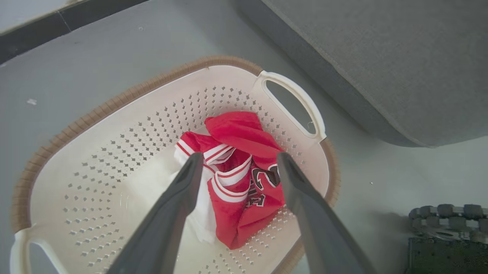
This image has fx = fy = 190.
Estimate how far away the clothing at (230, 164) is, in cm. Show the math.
True size: about 16.4 cm
Endpoints: (219, 115), (247, 238)
Size in the image = sqrt((247 - 219)^2 + (238 - 115)^2) = 126 px
Distance from the camera = focal length * true size / size in the image = 190 * 16.4 / 126 = 24.7 cm
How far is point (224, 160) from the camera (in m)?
0.265
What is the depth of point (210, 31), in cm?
46.7
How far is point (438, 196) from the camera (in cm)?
40.1
